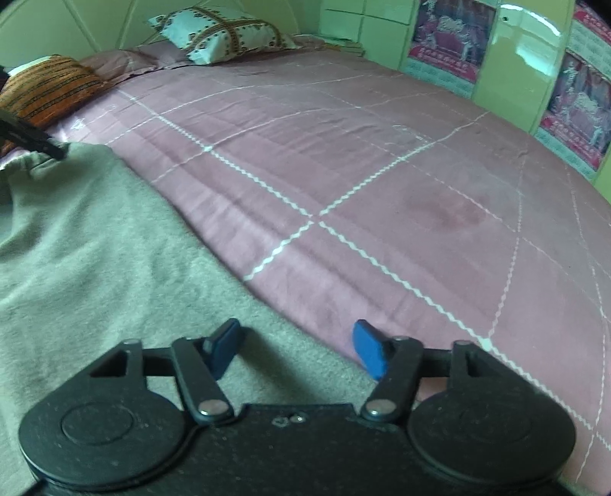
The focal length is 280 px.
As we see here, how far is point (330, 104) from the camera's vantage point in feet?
1.287

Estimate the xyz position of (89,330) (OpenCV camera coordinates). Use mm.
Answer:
(-132, 43, 139)

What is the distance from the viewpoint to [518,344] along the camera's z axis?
0.156 m

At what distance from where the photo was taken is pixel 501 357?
149 mm

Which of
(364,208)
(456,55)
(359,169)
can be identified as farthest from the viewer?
(456,55)

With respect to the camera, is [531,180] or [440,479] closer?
[440,479]

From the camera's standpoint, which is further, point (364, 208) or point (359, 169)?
point (359, 169)

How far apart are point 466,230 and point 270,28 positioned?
828 mm

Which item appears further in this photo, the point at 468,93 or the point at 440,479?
the point at 468,93

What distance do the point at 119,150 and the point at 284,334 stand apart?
0.998 ft

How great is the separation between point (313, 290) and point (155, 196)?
0.514ft

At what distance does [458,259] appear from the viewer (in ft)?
0.664

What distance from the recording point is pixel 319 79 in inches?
20.04

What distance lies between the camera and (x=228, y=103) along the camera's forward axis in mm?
360

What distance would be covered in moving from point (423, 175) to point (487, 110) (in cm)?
67.4

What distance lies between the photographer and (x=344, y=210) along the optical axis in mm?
224

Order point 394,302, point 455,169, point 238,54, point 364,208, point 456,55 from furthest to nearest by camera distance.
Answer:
point 456,55, point 238,54, point 455,169, point 364,208, point 394,302

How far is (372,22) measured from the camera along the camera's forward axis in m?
1.068

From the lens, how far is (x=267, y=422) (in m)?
0.053

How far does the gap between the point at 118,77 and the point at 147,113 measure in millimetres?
316

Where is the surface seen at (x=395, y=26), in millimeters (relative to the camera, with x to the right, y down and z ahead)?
(477, -1189, 1016)

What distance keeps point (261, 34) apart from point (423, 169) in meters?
0.691

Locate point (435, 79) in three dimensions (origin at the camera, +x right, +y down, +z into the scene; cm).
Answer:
(65.4, -88.9, 106.6)
